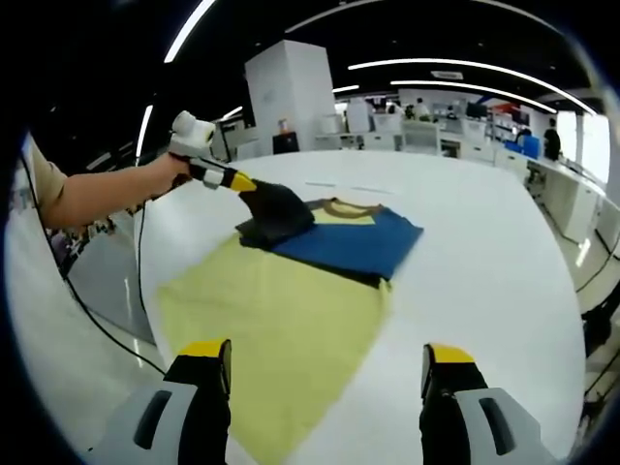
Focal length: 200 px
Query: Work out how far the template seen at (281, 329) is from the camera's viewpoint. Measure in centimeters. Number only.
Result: 21.2
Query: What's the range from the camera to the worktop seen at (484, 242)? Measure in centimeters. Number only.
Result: 26.7
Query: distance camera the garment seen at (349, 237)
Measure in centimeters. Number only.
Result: 33.4
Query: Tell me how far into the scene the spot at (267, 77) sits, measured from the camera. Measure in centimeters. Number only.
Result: 237.8
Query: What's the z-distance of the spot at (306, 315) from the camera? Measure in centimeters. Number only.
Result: 22.5
